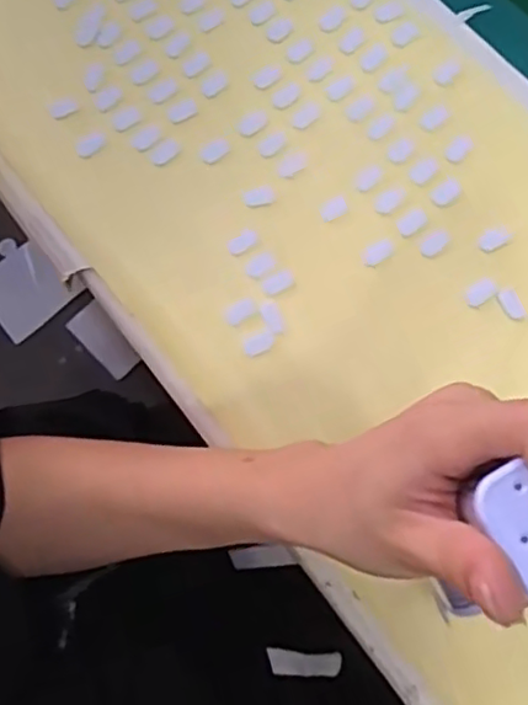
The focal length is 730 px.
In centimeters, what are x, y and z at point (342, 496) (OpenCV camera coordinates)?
(2.8, 5.0, 27.0)

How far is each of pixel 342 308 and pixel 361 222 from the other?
0.048 m

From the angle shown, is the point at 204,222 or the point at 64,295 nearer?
the point at 204,222

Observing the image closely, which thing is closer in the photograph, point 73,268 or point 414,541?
point 414,541

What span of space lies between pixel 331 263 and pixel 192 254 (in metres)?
0.077

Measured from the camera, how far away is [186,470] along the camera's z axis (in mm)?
348

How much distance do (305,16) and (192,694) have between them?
405 mm

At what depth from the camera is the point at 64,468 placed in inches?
15.53

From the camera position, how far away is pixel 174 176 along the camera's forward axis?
1.336 ft

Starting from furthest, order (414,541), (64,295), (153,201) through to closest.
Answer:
1. (64,295)
2. (153,201)
3. (414,541)

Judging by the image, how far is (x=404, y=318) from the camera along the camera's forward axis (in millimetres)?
379

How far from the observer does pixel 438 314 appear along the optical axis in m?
0.377

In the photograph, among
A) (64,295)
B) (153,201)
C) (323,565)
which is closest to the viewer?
(323,565)

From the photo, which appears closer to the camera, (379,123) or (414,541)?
(414,541)

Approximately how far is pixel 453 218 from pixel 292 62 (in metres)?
0.132

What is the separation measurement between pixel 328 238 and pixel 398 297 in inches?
1.92

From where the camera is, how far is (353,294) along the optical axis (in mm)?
384

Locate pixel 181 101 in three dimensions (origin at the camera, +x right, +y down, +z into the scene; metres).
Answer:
(-0.048, -0.146, 0.411)

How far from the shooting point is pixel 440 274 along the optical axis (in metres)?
0.380

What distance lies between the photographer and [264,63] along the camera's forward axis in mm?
414

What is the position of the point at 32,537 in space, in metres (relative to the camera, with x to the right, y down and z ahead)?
(-0.121, 0.094, 0.401)

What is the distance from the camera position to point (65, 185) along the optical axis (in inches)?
16.28

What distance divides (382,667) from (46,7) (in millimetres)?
403
